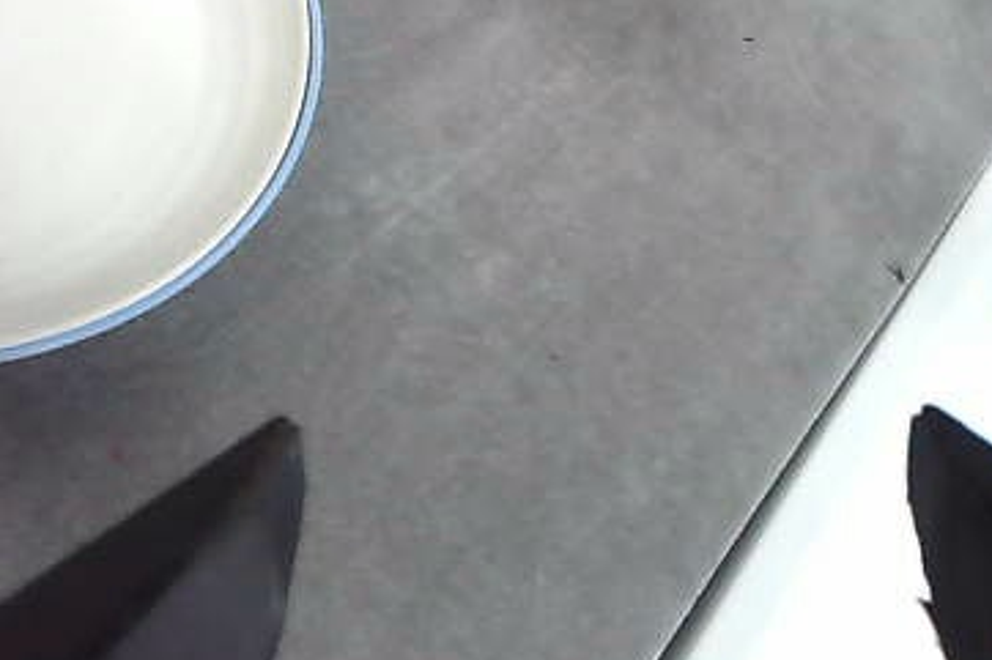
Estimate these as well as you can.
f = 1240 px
The approach depth from the fingertips to the white plate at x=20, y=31 is about 0.225 m.
For alignment with the white plate, the direction of travel is left.
